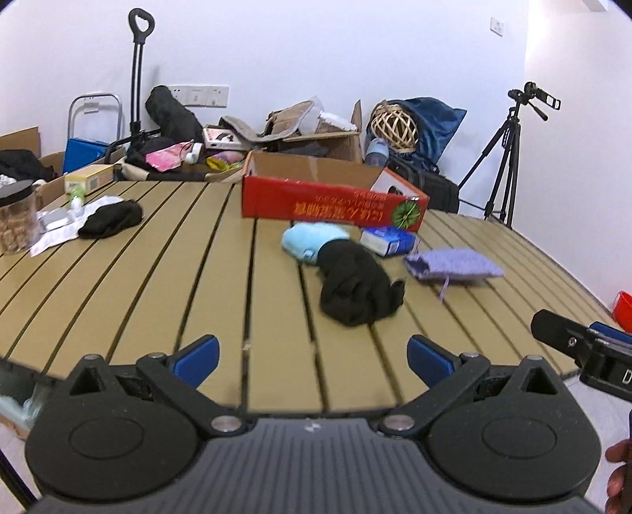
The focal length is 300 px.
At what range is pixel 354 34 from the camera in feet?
3.04

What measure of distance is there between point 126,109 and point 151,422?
1337mm

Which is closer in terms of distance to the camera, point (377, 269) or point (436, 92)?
point (377, 269)

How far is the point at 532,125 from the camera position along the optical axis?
1.61m

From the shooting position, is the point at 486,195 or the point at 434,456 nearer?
the point at 434,456

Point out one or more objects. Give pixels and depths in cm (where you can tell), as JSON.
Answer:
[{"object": "red cardboard box", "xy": [331, 201], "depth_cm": 48.2}, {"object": "slatted table", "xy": [118, 276], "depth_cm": 28.7}, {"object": "clear jar", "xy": [17, 221]}, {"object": "purple knitted pouch", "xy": [454, 265], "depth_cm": 37.0}, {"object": "light blue cloth", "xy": [310, 239], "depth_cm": 36.8}, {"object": "small blue box", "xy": [389, 239], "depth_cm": 41.9}]

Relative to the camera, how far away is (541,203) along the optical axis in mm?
1675

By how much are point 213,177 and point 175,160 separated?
18.9cm

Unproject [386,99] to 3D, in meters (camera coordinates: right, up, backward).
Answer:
(0.307, 0.703, -1.088)

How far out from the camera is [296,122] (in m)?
0.80

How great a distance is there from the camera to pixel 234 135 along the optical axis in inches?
31.48

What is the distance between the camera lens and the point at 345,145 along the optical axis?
0.80 meters

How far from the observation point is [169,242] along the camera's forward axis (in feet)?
1.25

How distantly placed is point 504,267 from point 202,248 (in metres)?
0.53

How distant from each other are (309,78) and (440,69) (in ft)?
1.98

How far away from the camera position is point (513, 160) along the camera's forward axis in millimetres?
938

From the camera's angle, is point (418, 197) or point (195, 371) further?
point (418, 197)

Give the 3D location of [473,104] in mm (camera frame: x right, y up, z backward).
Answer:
(771, 777, -1119)
